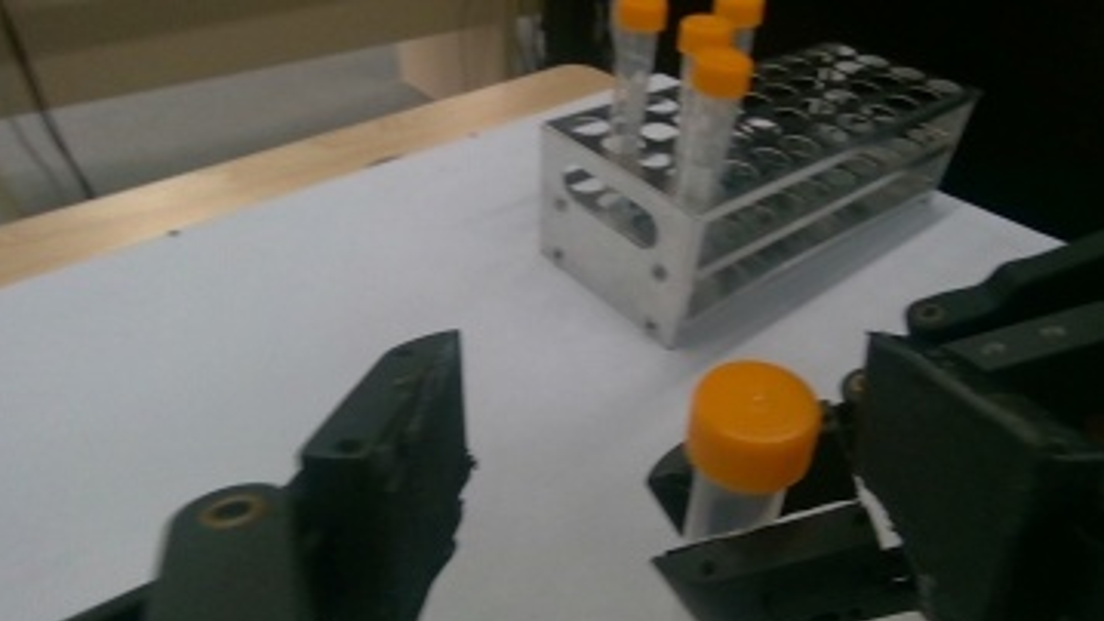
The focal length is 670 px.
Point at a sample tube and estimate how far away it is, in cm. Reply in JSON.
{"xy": [721, 66], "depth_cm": 23.7}
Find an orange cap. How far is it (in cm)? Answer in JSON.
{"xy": [754, 416], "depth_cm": 11.0}
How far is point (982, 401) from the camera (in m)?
0.076
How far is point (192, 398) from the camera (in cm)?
27.7
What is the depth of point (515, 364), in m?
0.303
